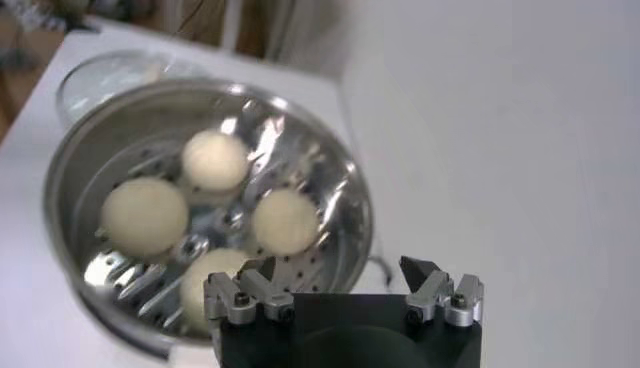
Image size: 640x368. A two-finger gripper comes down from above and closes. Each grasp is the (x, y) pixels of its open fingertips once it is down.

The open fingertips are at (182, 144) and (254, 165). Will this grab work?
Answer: Yes

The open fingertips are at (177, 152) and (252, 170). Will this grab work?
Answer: Yes

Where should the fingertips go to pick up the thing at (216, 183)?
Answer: [[179, 150], [249, 179]]

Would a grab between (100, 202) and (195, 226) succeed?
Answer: Yes

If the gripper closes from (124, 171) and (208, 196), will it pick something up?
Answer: No

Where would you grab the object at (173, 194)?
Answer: [[102, 200], [192, 229]]

